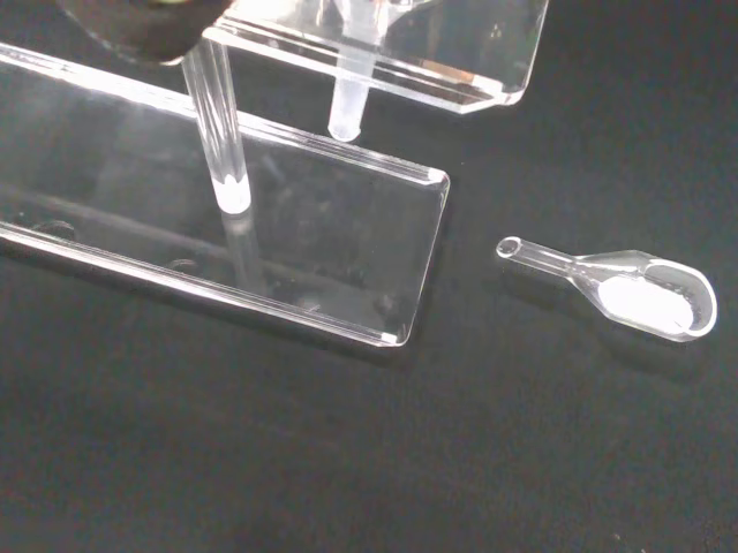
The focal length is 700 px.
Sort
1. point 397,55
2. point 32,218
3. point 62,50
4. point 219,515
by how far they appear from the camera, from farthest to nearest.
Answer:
point 62,50 → point 32,218 → point 219,515 → point 397,55

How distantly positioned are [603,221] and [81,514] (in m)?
0.278

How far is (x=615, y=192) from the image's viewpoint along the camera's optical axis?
369 millimetres

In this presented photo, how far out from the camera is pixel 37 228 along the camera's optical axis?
1.085 ft

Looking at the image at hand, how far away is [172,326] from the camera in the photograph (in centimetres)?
32.2

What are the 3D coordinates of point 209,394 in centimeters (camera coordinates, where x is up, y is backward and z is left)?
(-5.2, -31.3, 7.2)

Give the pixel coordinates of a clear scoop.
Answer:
(629, 294)

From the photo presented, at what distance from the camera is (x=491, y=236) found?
353 millimetres

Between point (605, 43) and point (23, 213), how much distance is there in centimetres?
32.0

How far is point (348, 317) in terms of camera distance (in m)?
0.330

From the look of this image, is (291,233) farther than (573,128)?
No

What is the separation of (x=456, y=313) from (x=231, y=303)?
0.349 ft

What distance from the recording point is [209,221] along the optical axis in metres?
0.340

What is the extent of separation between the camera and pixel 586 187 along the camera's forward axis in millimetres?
368

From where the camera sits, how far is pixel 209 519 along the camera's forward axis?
11.64 inches

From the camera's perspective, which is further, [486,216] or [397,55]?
[486,216]

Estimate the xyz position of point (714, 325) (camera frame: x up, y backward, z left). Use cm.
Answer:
(-2.3, -34.8, -16.7)

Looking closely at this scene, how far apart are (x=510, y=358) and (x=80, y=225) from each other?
0.212 m
